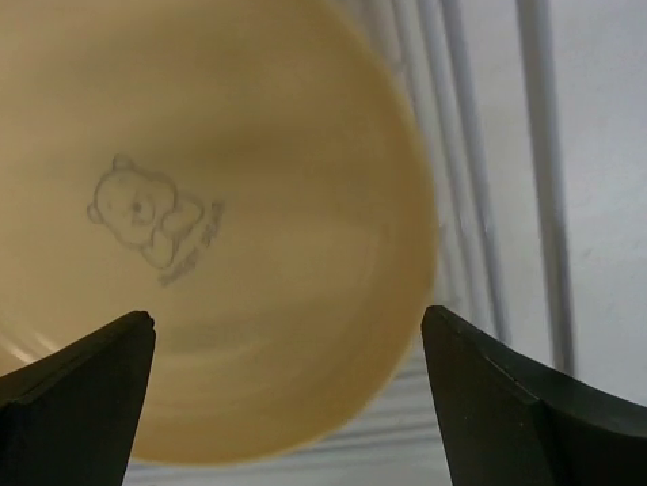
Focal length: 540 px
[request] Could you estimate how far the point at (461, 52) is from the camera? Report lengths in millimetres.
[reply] The depth is 184 mm.
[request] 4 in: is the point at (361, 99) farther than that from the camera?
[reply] yes
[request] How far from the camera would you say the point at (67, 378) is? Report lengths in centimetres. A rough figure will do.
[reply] It's roughly 9 cm from the lens.
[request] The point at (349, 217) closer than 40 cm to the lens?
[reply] yes
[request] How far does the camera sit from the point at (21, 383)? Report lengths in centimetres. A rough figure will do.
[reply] Somewhere near 9 cm.
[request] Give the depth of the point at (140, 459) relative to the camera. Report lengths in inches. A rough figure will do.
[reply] I'd estimate 8 in.
